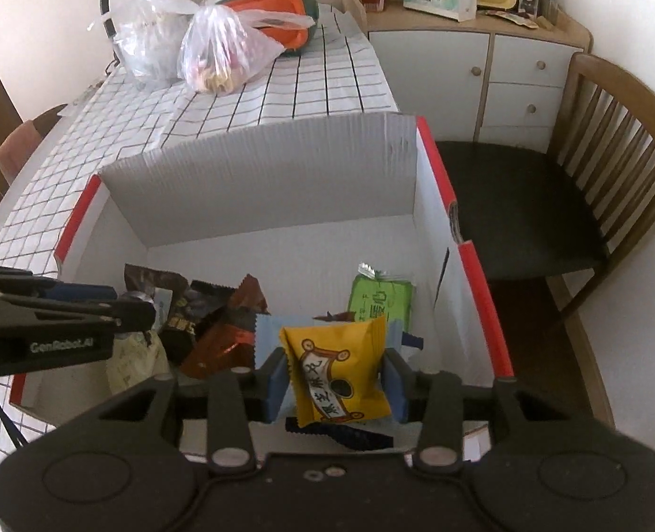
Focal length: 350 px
Distance between the surface at <571, 473> and the surface at <222, 257> please
Answer in m. Round it. Number only.
0.31
Distance between the surface at <36, 211> and the surface at <389, 191> please
Answer in m. Round it. Number only.
0.55
Distance between the surface at <409, 169> and the surface at <145, 314> please
Answer in m. Round it. Number only.
0.22
At what distance from the camera does the surface at <409, 169> appear (m)? Round it. Number only.
0.27
Estimate depth: the surface at <389, 191>. Answer in m. Round it. Number only.
0.29
What's the depth of the surface at <145, 314> in this frame (m)? Round it. Number only.
0.18
Camera-to-surface at <222, 257> range (m)? Round it. Number only.
0.31
